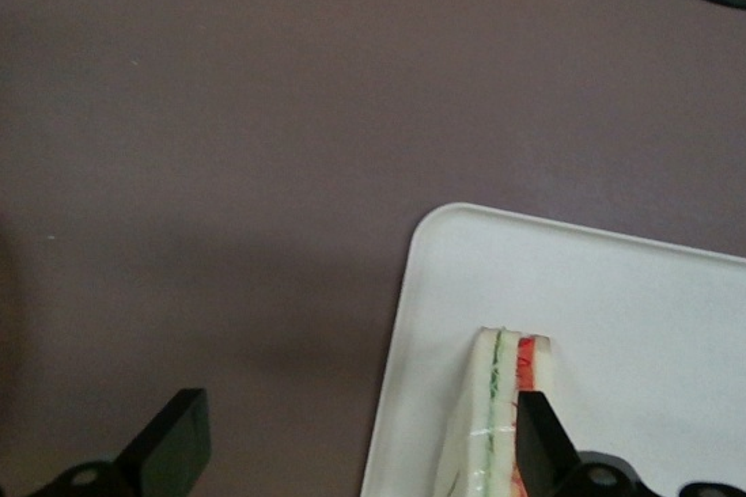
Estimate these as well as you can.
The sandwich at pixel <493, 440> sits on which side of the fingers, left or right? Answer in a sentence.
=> In this image, the sandwich at pixel <493, 440> sits on the gripper's right.
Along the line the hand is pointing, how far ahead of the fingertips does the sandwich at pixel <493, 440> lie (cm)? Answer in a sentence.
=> In the pointing direction, the distance still to close between the jaws and the sandwich at pixel <493, 440> is 13.2 cm.
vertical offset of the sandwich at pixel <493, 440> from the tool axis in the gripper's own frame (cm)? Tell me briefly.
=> Move 9.5 cm down.
